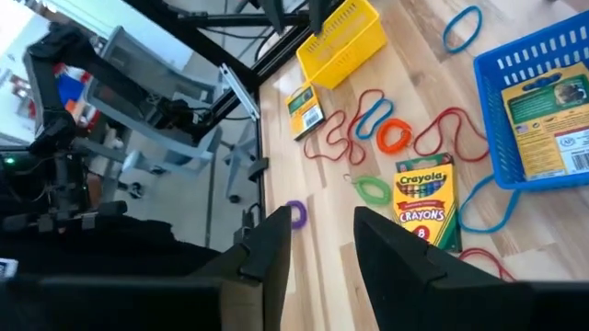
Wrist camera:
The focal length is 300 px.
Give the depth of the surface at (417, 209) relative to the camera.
About 1.1 feet
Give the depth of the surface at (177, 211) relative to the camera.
About 9.0 feet
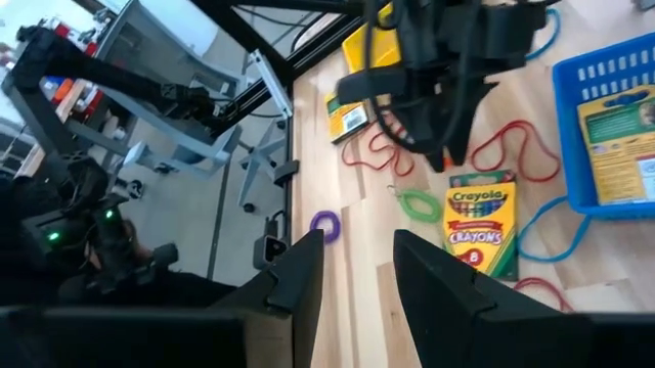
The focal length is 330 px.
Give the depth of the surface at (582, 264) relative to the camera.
About 0.9 feet
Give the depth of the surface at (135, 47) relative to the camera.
About 4.7 feet
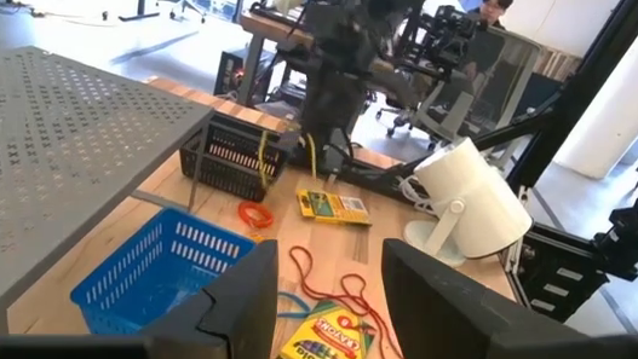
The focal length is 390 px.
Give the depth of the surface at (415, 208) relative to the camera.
About 2.4 feet
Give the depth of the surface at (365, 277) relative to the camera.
About 1.7 feet
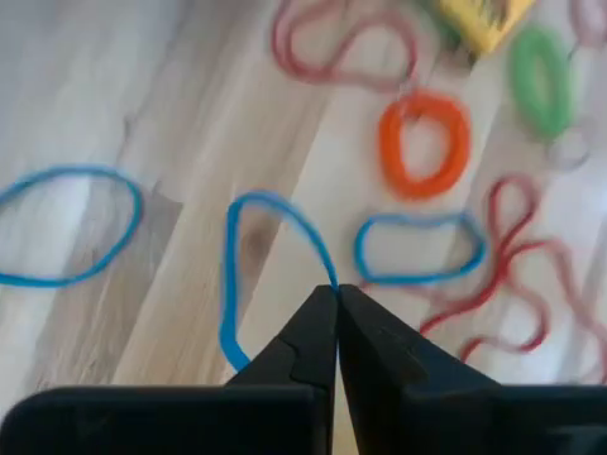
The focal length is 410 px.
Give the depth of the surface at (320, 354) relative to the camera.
About 0.2 feet
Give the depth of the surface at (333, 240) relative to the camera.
About 0.6 feet
